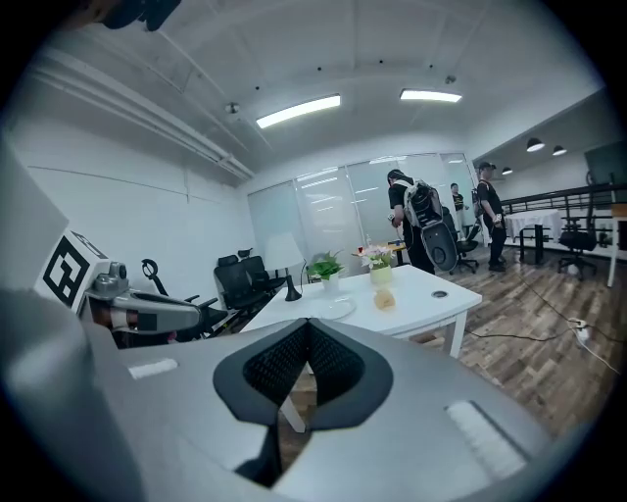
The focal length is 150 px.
Query: Estimate how far from the lens the spot at pixel (324, 130) is. (in m)
Result: 2.51 m
Query: What's the distance to the spot at pixel (361, 225) from the camera position in m?
Result: 2.61 m
Query: Does the spot at pixel (252, 337) lie farther from the camera than the spot at pixel (337, 177)?
Result: No
Query: Depth of the spot at pixel (249, 150) from the viewer in m?
Result: 2.74 m
Query: distance from camera to the spot at pixel (362, 179) in m?
Result: 2.55 m
